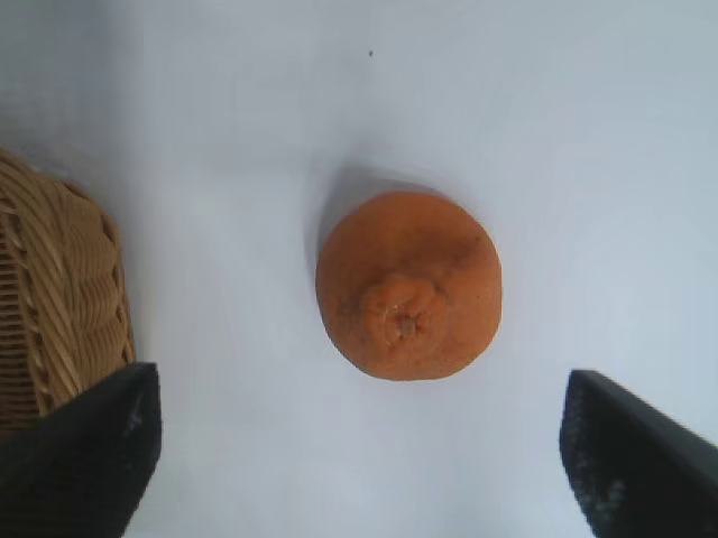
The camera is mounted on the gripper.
depth of pixel column 77, row 209 (centimetres): 24.3
depth reading for pixel column 204, row 138 (centimetres): 27.1
pixel column 269, row 370 distance from pixel column 204, row 138 (centimetres): 11.7
sensor-to-pixel column 495, row 382 distance (centimetres): 27.8
pixel column 514, row 35 ↔ pixel column 77, row 209 distance (centimetres): 20.0
distance camera to pixel column 269, row 370 (centimetres): 28.8
pixel column 514, row 35 farther than pixel column 12, row 241 by (centimetres): 4.8
pixel column 634, row 136 camera range (centimetres): 25.3
